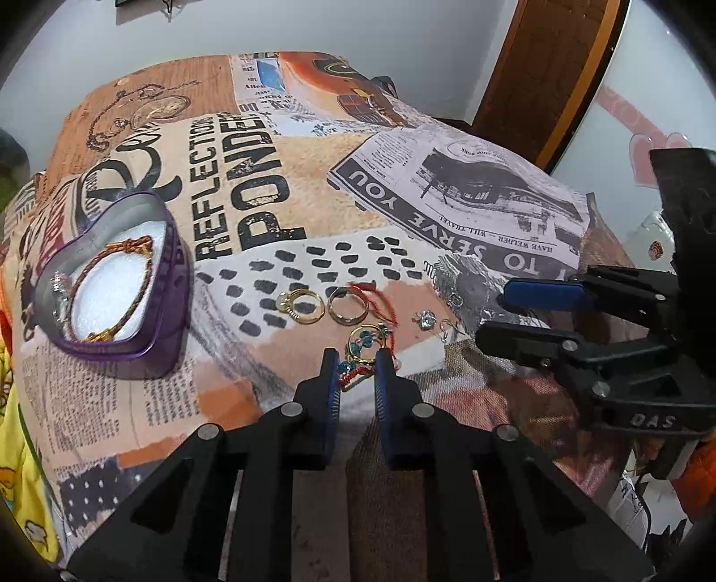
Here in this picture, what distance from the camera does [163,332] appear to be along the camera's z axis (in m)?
0.094

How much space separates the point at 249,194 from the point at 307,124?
0.118 meters

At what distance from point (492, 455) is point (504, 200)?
0.217 metres

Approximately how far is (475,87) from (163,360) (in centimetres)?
237.2

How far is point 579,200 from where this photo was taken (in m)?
0.218

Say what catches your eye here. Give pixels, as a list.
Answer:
- wooden door (546, 67)
- braided gold-brown bracelet (112, 277)

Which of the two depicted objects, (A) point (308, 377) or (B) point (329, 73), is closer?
(A) point (308, 377)

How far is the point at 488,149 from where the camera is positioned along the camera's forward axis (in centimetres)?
26.1

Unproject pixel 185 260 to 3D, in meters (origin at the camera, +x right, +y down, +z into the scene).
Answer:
(-0.095, -0.015, 0.128)

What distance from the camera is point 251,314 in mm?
132

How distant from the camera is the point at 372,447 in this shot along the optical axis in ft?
0.340

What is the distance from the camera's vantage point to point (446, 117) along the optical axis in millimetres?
1755

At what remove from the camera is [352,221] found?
188 millimetres

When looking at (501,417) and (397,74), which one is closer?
(501,417)

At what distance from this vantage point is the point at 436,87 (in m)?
1.475

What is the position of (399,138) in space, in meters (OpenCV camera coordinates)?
(0.041, -0.153, 0.249)

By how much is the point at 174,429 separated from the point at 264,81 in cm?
62.7
